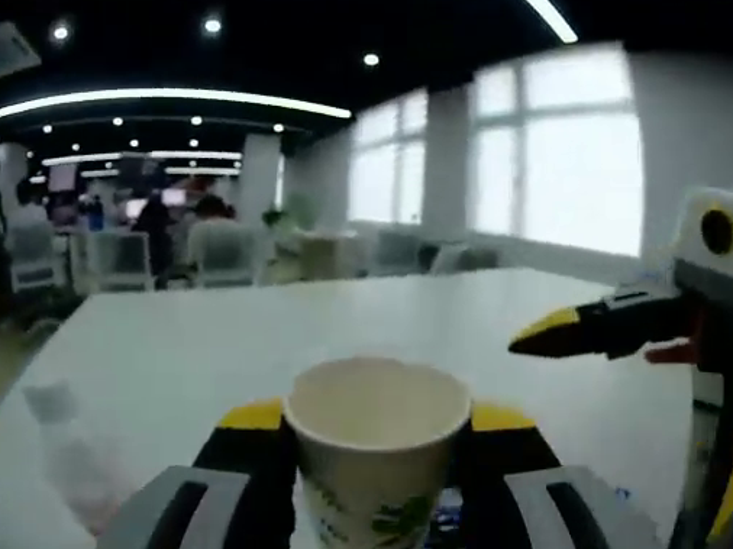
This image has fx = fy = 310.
depth separation point [184, 326] to point [551, 168] (meters) = 1.5
real distance point [184, 326] to point [551, 168] (meters) = 2.7
point [216, 160] depth from viewpoint (meters) = 5.2
depth to point [275, 119] (meters) = 4.8
